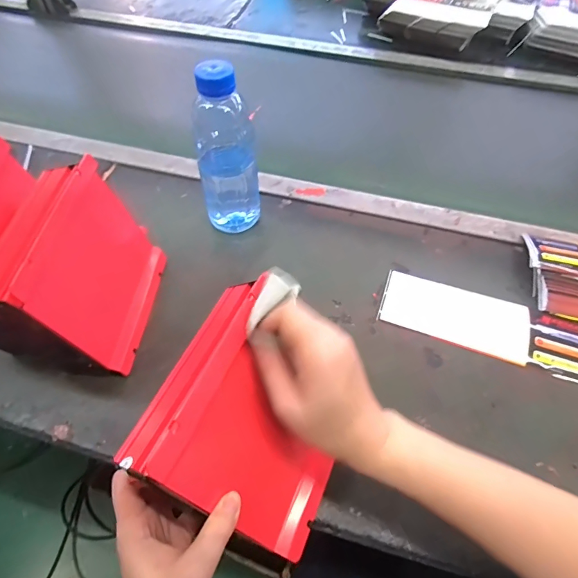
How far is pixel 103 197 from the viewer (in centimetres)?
42.2

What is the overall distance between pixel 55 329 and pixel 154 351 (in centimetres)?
12.6

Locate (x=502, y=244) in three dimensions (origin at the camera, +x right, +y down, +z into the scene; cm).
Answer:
(29.0, -6.0, 54.2)

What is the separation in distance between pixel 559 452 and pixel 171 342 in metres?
0.431

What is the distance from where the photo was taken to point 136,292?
47.3cm

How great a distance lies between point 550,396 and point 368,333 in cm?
20.3

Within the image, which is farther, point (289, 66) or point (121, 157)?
point (289, 66)

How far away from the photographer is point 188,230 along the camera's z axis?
1.851 ft

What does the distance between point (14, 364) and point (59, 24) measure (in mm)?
824

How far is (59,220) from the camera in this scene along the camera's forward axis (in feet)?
1.200

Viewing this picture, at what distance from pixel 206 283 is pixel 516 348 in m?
0.380

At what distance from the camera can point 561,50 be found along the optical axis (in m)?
0.779

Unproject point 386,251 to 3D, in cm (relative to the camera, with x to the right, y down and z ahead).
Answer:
(13.1, -5.0, 53.8)

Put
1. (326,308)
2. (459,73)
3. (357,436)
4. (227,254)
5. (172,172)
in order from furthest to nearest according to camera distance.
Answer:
(459,73), (172,172), (227,254), (326,308), (357,436)

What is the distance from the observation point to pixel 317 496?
0.351 m

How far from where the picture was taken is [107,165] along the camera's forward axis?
62.2 cm

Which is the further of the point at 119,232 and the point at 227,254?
the point at 227,254

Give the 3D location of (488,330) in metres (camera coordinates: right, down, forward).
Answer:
(0.235, 0.048, 0.470)

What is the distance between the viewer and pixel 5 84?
84.0 centimetres

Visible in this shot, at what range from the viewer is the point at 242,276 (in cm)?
52.9

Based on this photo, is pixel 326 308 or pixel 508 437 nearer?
pixel 508 437

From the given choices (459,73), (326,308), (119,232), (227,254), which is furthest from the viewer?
(459,73)

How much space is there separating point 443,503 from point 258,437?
0.141 meters
